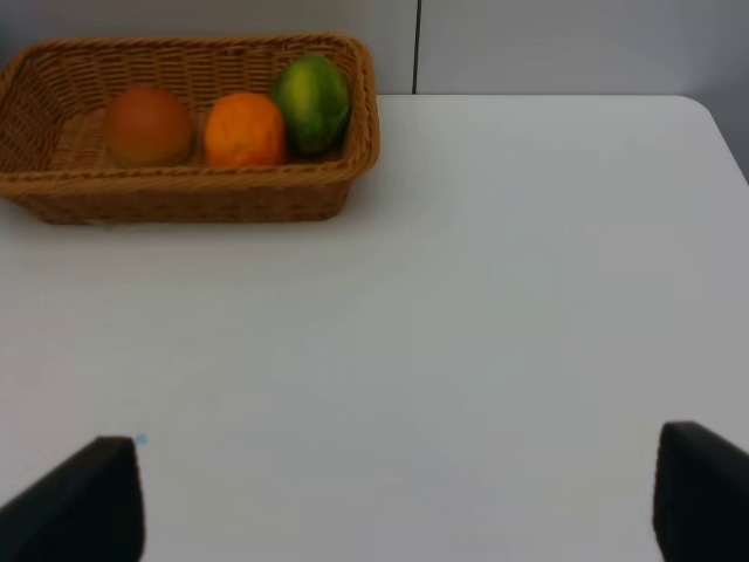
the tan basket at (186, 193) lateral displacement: Left 13.3 cm.
